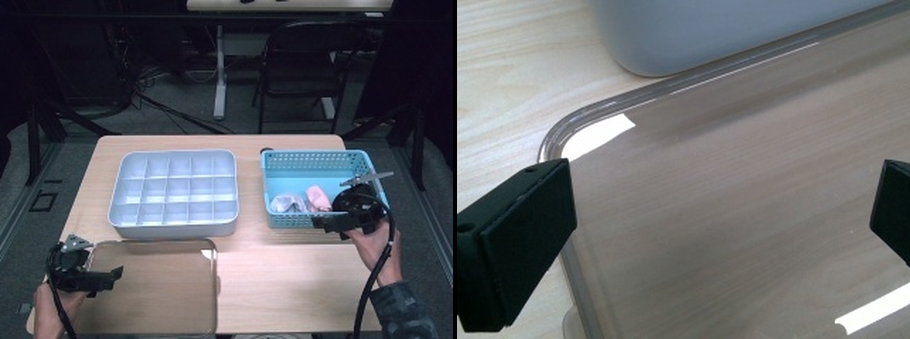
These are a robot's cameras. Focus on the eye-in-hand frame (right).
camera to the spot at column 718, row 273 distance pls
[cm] The depth is 15.4 centimetres.
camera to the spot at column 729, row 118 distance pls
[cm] The depth is 18.2 centimetres.
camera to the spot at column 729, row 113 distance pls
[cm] The depth is 18.3 centimetres.
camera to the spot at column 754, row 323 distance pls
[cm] The depth is 14.6 centimetres.
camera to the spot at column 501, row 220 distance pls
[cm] The depth is 6.3 centimetres.
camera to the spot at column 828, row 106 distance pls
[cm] The depth is 18.4 centimetres.
